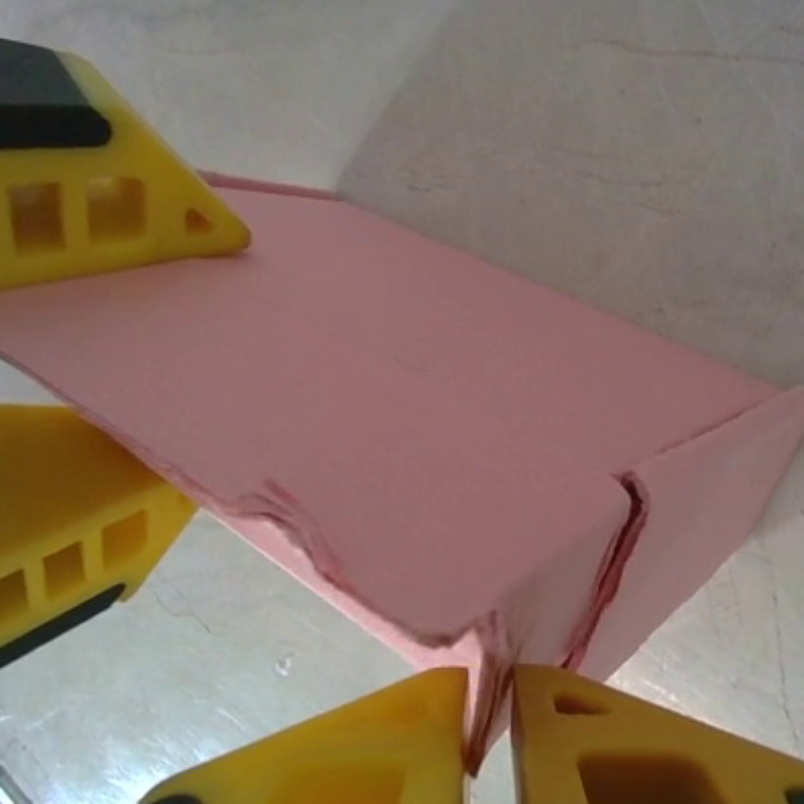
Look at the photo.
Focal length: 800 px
displacement to the box located at (426, 410), fingertip origin, gripper axes
Left 0.8 centimetres / up 2.5 centimetres / forward 2.8 centimetres
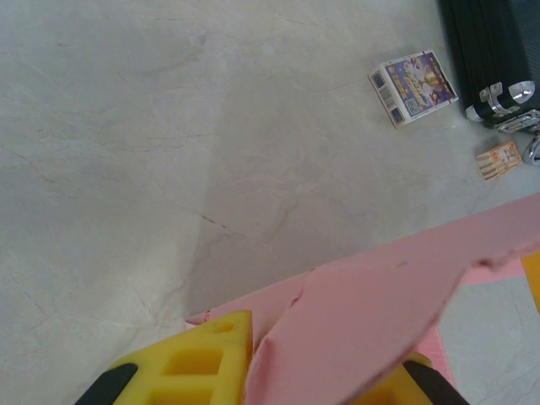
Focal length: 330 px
displacement to the small printed card pack, fingertip origin, gripper axes
Right 14.1 centimetres / up 3.5 centimetres / forward 26.1 centimetres
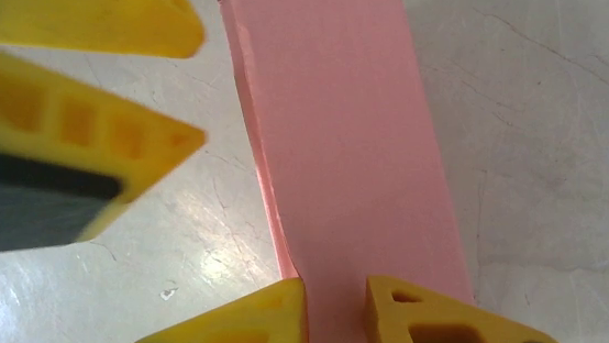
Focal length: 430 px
displacement to the paper box located at (336, 93), fingertip origin, gripper axes
Left 0.0 centimetres / up 3.9 centimetres / forward 2.2 centimetres
